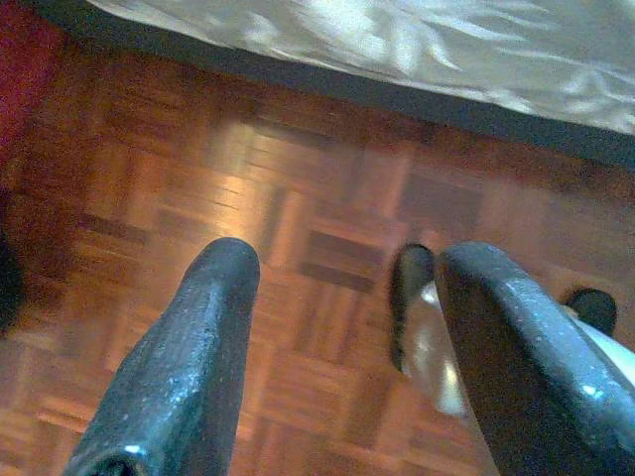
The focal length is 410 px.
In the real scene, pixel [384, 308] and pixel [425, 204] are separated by 7.1 inches, point to point.
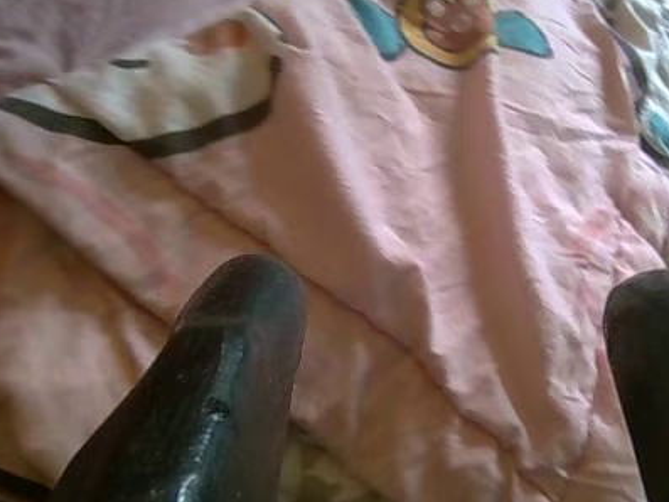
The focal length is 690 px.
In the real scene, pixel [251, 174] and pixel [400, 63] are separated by 4.8 inches, point to point.
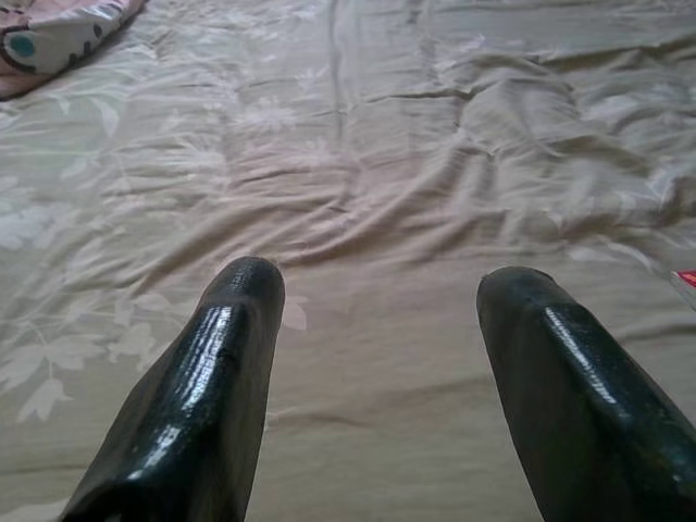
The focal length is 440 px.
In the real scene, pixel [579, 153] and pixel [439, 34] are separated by 13.3 inches, point to point.
